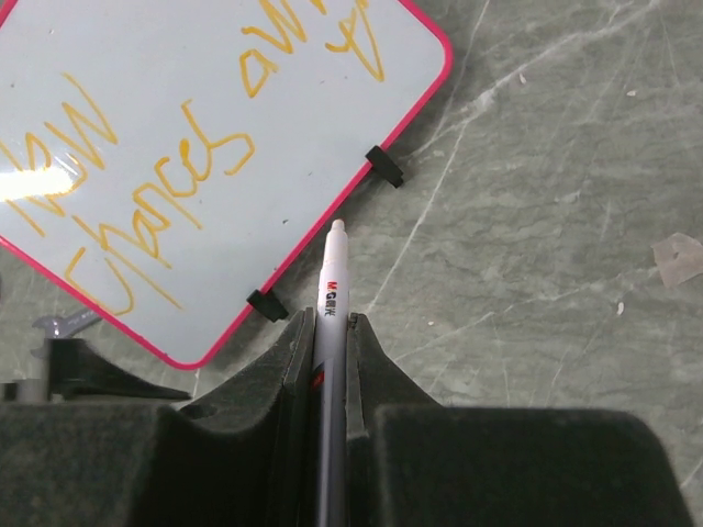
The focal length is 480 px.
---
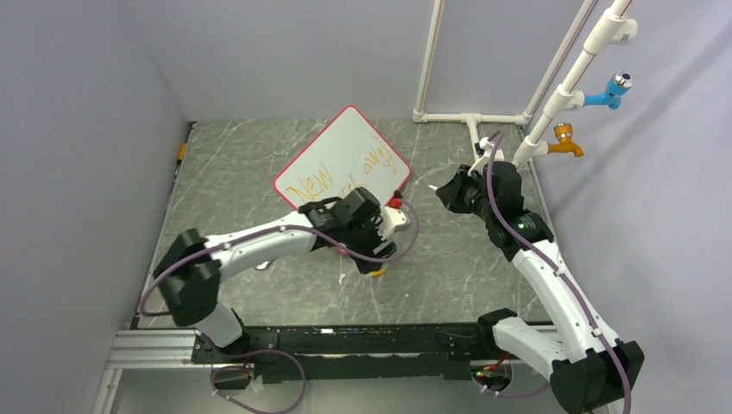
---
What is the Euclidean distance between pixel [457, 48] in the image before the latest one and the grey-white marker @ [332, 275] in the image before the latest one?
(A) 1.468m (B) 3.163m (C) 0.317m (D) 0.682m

C

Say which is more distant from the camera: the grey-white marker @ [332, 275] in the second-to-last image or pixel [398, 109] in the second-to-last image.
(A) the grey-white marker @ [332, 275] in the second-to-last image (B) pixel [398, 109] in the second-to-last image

B

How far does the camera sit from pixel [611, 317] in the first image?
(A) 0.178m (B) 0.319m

B

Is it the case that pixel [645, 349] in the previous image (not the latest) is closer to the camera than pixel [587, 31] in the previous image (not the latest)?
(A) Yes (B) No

A

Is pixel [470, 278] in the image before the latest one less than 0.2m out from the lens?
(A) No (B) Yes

A

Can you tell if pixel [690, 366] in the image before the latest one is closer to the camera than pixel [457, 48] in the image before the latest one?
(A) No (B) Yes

B

